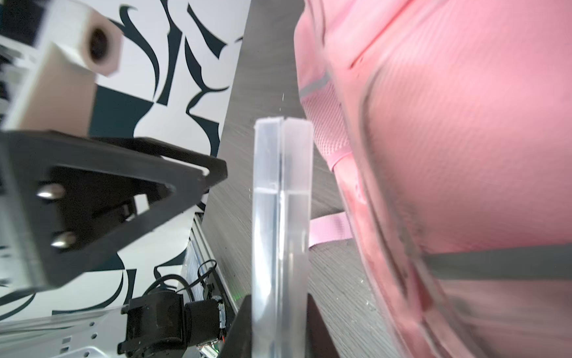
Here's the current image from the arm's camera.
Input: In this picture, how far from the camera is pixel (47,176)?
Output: 4 in
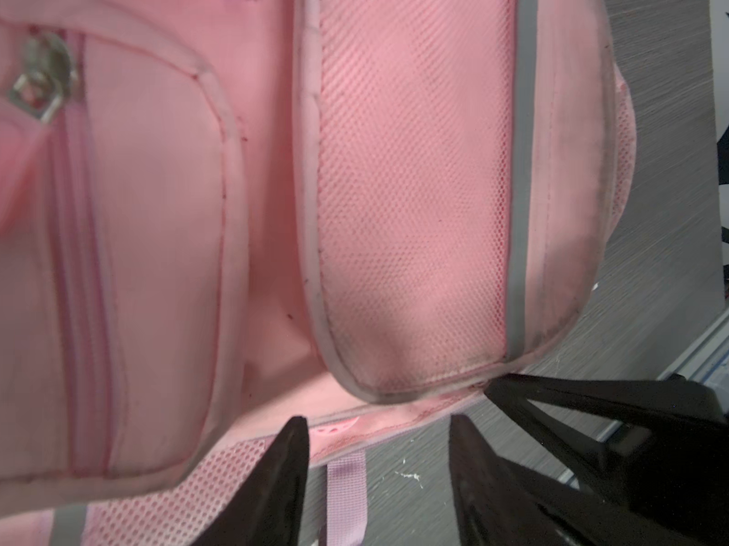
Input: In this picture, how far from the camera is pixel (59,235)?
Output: 3 in
